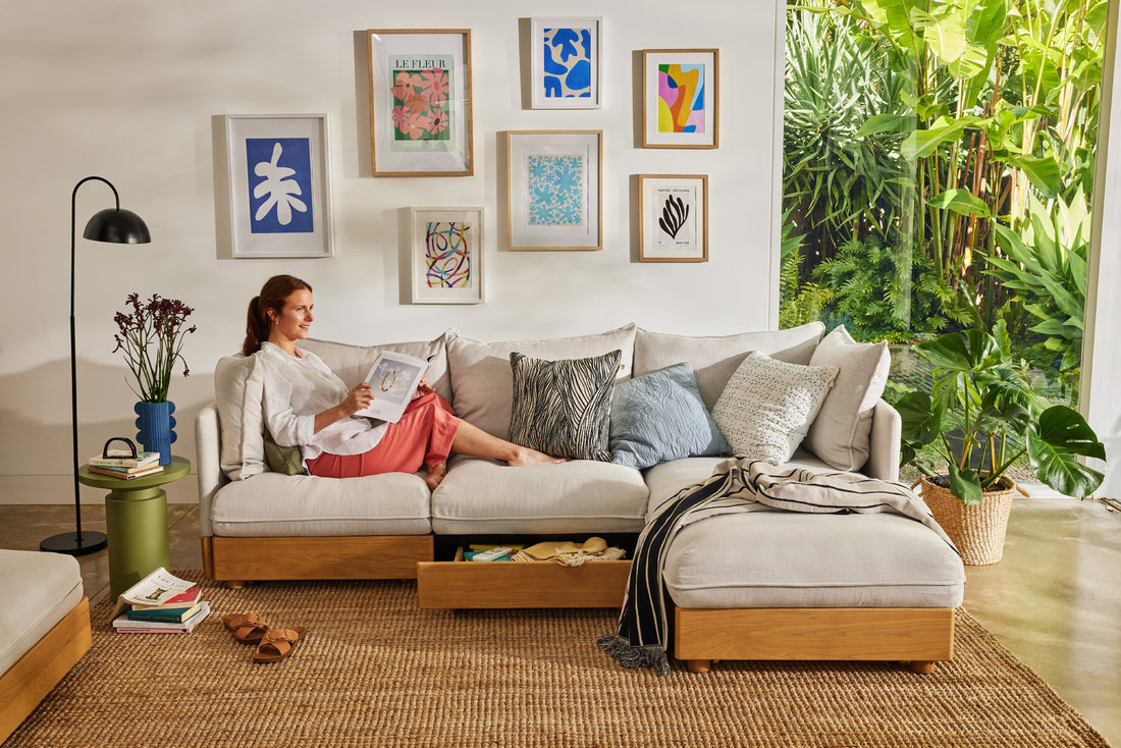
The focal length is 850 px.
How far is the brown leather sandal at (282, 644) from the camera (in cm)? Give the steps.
Endpoints: (254, 661), (304, 628)
Real span ≈ 17.4 cm
Span in the image = √((304 - 254)² + (661 - 628)²) = 60 px
Distance from the camera = focal length × real span / span in the image = 850 × 17.4 / 60 = 246.5 cm
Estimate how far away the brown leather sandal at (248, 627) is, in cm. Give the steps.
Endpoints: (225, 627), (268, 627)
Real span ≈ 13.2 cm
Span in the image = 268 - 225 = 43 px
Distance from the camera = focal length × real span / span in the image = 850 × 13.2 / 43 = 260.9 cm
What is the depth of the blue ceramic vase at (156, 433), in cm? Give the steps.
Endpoints: (160, 402), (163, 466)
Real span ≈ 23.0 cm
Span in the image = √((163 - 160)² + (466 - 402)²) = 64 px
Distance from the camera = focal length × real span / span in the image = 850 × 23.0 / 64 = 305.5 cm
